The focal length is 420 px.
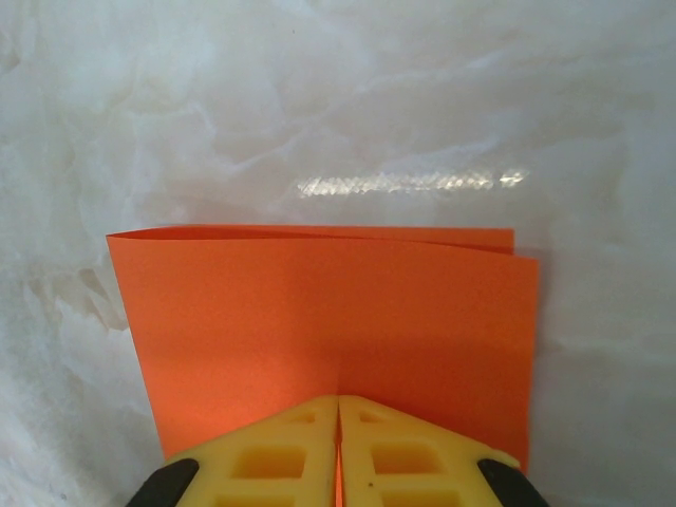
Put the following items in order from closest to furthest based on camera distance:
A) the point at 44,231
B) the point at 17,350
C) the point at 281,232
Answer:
the point at 281,232, the point at 44,231, the point at 17,350

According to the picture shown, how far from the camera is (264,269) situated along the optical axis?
0.291 feet

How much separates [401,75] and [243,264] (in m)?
0.050

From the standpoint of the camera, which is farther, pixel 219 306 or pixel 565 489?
pixel 219 306

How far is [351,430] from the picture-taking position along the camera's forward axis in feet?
0.238

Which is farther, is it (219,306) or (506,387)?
(219,306)

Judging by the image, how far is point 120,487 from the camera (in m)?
0.154

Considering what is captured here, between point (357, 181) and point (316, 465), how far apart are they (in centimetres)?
4.9

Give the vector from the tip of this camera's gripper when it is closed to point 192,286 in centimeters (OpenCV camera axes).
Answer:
(-3.5, -2.9, 0.5)

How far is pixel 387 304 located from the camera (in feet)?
0.258

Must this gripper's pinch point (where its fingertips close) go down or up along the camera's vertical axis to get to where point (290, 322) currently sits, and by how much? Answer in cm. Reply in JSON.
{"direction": "up", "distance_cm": 2.1}

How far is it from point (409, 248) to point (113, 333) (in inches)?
4.15

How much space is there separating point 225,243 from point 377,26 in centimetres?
5.2

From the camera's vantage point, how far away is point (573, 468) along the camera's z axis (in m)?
0.072

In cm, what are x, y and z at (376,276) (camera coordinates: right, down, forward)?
(0.7, 0.3, 7.8)

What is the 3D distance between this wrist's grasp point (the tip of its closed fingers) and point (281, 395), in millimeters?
15

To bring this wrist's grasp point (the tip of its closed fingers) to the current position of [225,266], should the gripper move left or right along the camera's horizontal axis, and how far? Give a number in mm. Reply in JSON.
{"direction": "left", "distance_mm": 26}

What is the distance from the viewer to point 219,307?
0.318 feet

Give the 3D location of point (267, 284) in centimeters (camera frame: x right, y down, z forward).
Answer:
(-1.5, 0.6, 9.0)

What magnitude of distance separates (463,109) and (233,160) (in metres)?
0.050

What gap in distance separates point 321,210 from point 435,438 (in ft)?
0.153

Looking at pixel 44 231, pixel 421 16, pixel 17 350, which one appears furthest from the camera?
pixel 17 350

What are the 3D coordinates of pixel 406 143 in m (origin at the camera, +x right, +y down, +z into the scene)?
(0.012, -0.020, 0.072)

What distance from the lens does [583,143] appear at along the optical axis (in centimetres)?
6.0

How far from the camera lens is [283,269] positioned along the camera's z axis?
8.7 cm

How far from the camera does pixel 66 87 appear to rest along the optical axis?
0.114m
